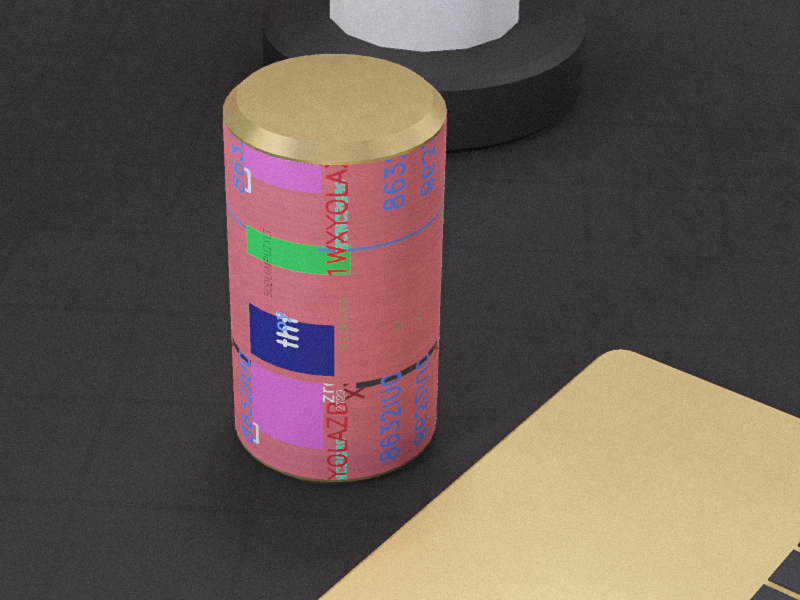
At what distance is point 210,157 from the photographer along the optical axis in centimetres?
75.9

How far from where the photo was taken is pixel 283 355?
552 millimetres

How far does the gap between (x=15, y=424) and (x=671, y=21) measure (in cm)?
41.8

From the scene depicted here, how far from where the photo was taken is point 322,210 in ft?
1.708

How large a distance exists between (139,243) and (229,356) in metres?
0.085

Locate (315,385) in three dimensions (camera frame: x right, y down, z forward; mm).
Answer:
(-26, 26, 554)

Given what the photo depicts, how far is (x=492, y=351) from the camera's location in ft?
2.111

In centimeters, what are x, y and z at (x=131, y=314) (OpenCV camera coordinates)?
(-9.7, 0.5, 65.9)

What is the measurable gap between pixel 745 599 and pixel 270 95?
0.655 feet

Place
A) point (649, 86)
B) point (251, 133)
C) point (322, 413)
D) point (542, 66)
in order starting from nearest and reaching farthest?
point (251, 133) < point (322, 413) < point (542, 66) < point (649, 86)

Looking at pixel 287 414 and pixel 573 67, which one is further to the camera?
pixel 573 67

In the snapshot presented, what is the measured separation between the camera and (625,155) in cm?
76.7

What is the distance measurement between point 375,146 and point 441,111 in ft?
0.101

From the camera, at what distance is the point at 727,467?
57.1 centimetres

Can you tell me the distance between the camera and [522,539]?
1.772ft

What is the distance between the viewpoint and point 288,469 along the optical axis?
22.64 inches

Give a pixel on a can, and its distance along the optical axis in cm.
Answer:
(335, 263), 53.0 cm

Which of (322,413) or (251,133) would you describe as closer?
(251,133)
